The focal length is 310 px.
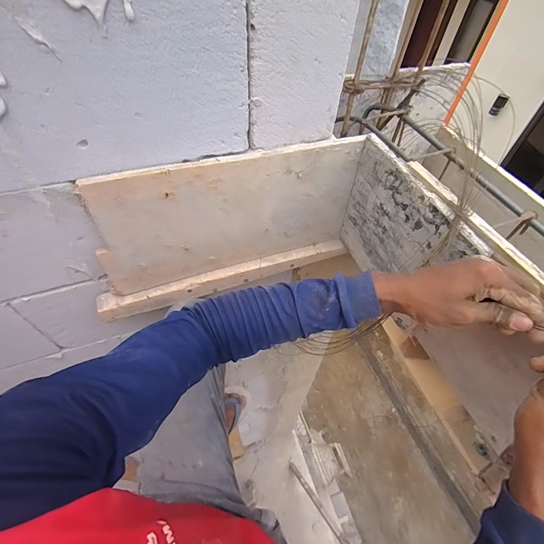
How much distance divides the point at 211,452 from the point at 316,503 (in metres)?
1.711

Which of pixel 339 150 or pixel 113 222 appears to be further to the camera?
pixel 339 150

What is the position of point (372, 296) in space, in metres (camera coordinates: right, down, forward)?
(0.110, 0.027, 0.336)

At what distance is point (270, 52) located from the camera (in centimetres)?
37.1

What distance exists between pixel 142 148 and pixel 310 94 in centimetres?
24.1

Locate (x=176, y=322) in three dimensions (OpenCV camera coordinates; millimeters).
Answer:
(-107, 57, 345)

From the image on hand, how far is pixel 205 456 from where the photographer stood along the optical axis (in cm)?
53.9

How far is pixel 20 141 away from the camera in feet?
1.148

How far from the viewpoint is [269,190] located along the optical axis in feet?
1.694

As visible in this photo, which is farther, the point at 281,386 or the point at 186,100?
the point at 281,386

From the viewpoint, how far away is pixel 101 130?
0.370 meters

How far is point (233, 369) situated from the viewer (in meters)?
1.084

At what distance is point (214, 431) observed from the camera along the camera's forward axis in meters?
0.561

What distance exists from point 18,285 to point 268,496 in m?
2.310

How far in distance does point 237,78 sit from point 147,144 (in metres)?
0.142

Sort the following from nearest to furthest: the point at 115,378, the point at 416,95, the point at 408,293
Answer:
1. the point at 115,378
2. the point at 408,293
3. the point at 416,95

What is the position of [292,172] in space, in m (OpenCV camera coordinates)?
(0.034, -0.162, 0.500)

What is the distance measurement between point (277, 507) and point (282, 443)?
1.285 ft

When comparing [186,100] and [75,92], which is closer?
[75,92]

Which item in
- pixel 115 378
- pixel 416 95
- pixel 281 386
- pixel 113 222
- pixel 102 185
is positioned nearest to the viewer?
pixel 115 378

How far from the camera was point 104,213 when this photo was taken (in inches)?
17.07

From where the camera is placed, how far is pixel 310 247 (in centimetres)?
66.9

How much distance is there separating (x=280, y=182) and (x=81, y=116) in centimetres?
28.1
